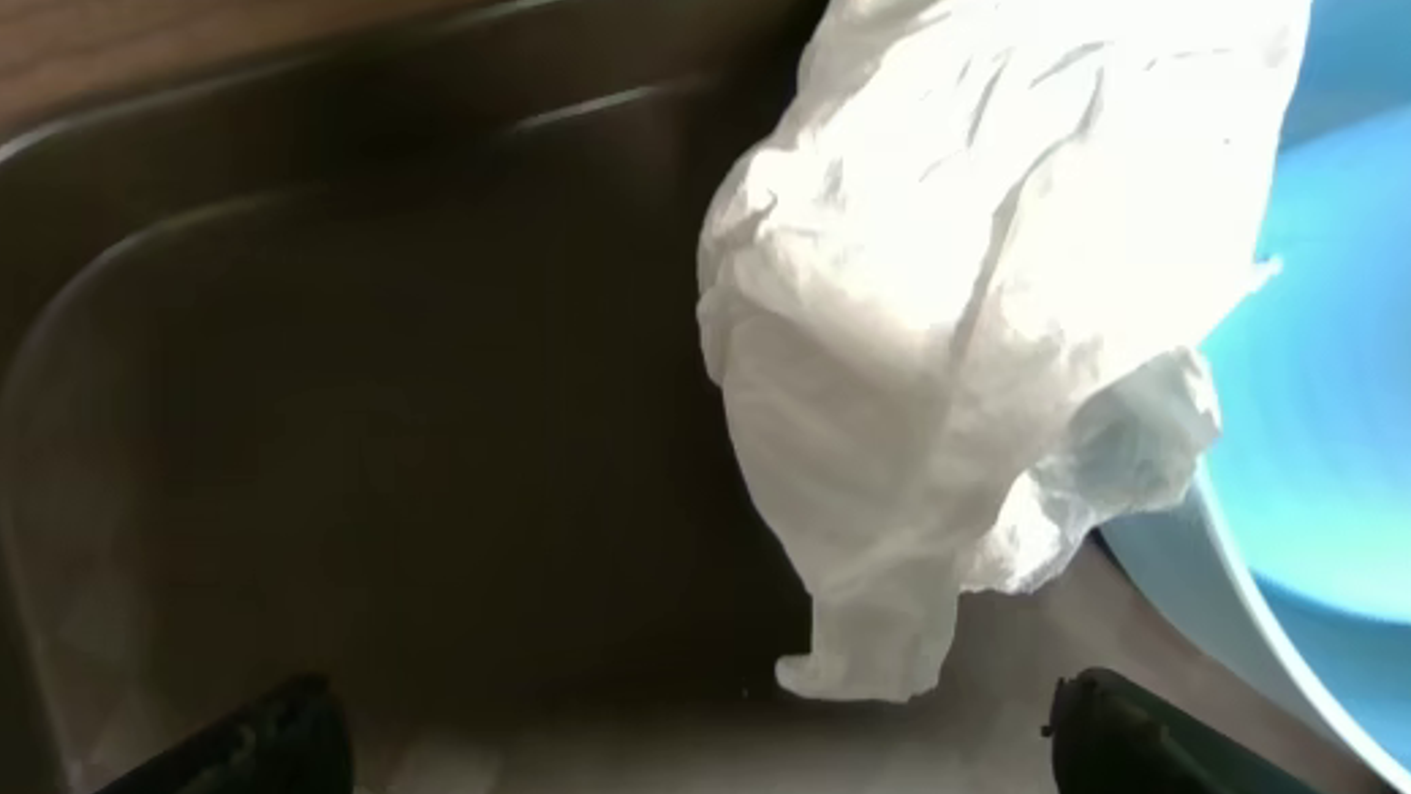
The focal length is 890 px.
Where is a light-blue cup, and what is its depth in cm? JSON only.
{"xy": [1352, 564], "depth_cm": 11.3}
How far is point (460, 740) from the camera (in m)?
0.123
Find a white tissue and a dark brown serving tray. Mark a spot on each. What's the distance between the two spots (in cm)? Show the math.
White tissue: at (982, 227), depth ≈ 8.9 cm
Dark brown serving tray: at (270, 420), depth ≈ 12.5 cm
Offset in the image plane ≈ 9.1 cm
Depth offset = 12.5 - 8.9 = 3.6 cm
Straight-line distance = √(offset in the image plane² + depth offset²) = √(9.1² + 3.6²) = 9.8 cm
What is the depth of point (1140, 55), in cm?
9.2
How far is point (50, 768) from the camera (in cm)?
11.7
